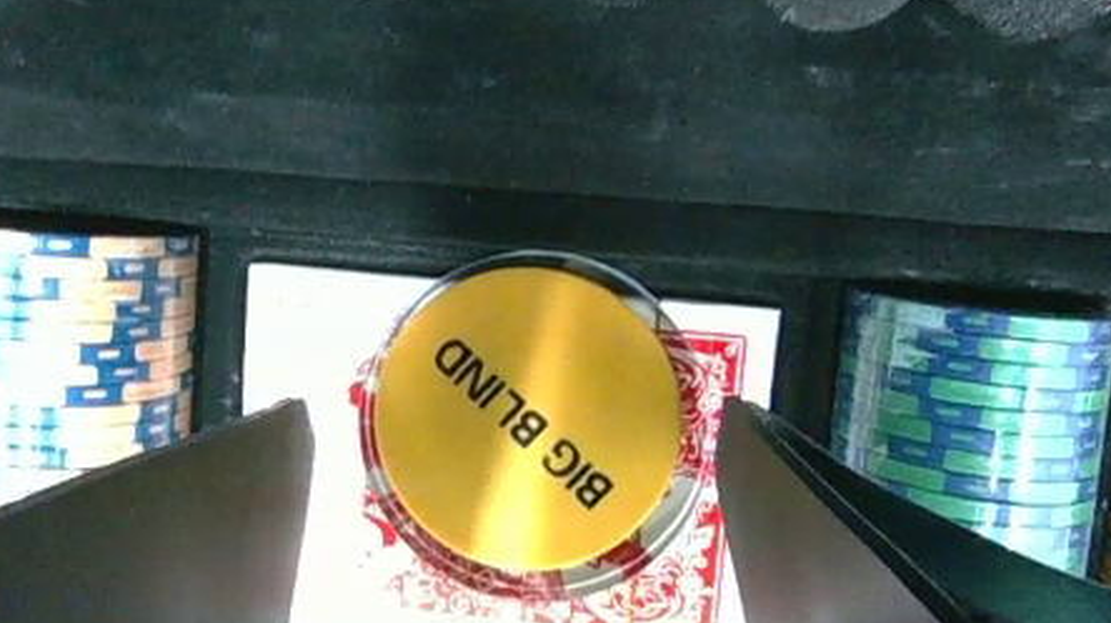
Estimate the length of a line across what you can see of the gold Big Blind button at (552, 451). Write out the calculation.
Actual size ≈ 5.9 cm
Opposite edges: (433, 290), (640, 570)
Size in pixels = √((640 - 433)² + (570 - 290)²) = 348 px
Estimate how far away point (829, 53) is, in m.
0.121
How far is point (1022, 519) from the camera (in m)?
0.140
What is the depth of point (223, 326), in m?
0.170
